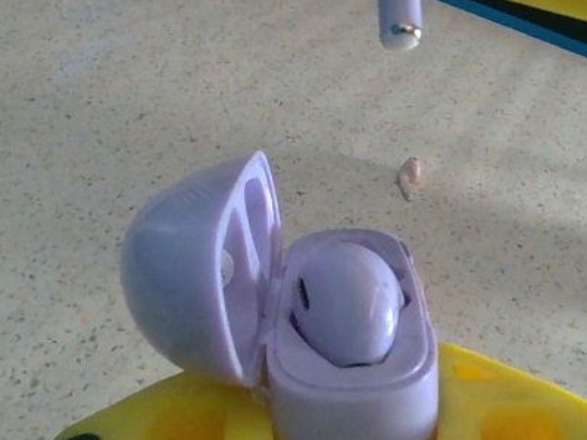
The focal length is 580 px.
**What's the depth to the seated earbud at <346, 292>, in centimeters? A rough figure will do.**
Around 6 centimetres.

